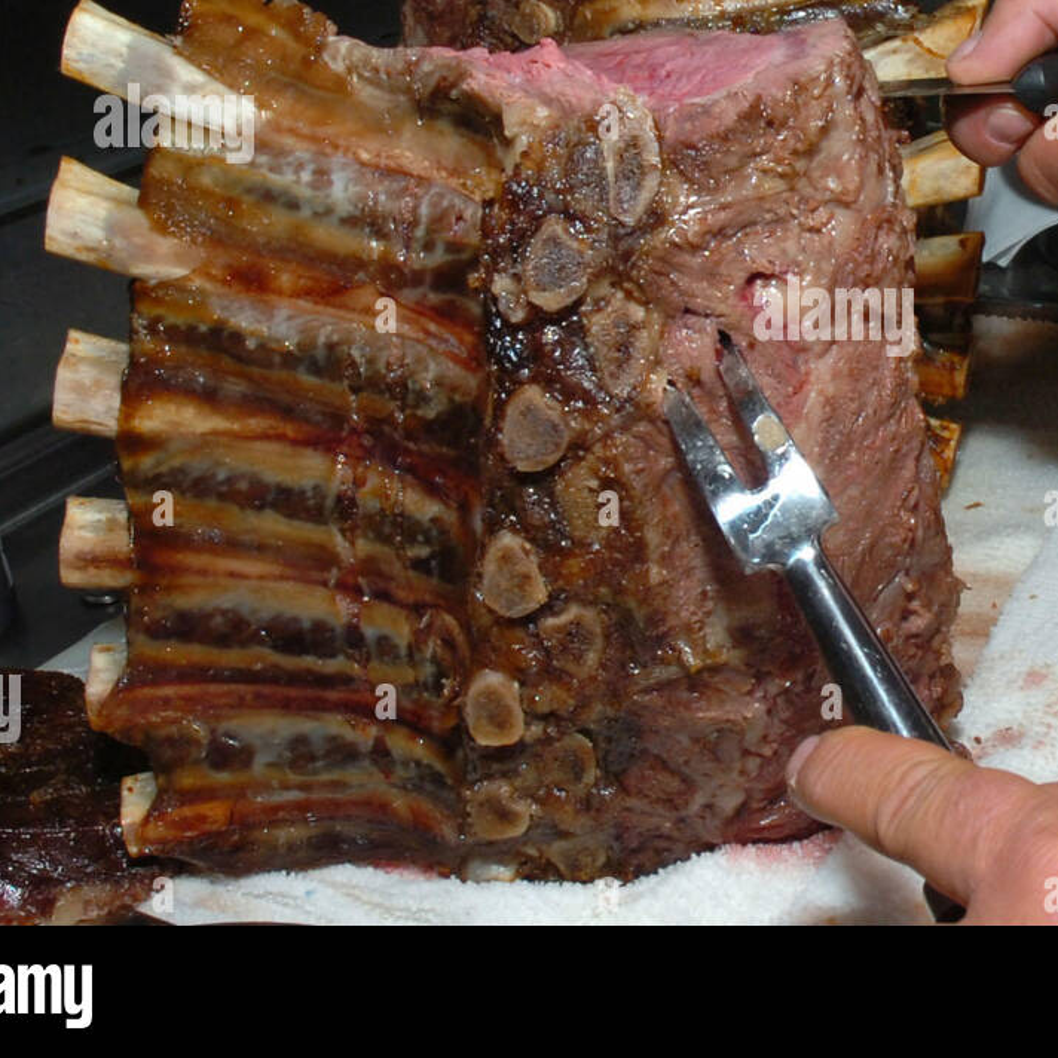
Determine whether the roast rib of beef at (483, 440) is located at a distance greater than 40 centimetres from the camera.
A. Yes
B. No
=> A
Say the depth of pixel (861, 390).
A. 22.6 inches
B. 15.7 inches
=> A
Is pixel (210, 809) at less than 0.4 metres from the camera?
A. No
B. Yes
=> A
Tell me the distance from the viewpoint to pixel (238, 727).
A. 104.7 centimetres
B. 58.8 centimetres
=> B
